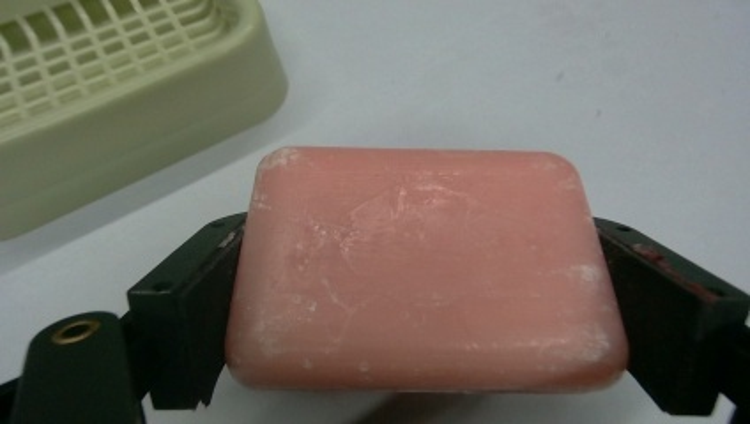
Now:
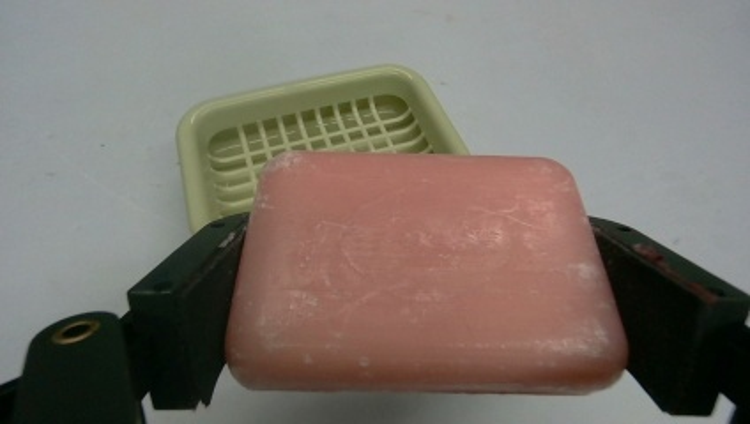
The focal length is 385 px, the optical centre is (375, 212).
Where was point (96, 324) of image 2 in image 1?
on the gripper
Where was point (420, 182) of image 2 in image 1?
moved
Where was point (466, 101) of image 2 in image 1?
out of view
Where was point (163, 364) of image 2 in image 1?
on the gripper
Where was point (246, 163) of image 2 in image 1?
out of view
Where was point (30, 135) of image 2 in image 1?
out of view
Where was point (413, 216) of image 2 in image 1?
moved
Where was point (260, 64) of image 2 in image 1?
out of view
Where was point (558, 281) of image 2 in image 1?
moved
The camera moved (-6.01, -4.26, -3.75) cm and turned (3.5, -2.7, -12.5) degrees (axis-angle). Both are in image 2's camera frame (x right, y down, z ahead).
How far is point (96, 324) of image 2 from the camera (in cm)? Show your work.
Same point in image 1: it moves with the camera, so can't triangulate
Depth ≈ 6.2 cm
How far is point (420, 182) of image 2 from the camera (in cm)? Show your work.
Same point in image 1: it moved, so can't triangulate
Depth ≈ 8.3 cm
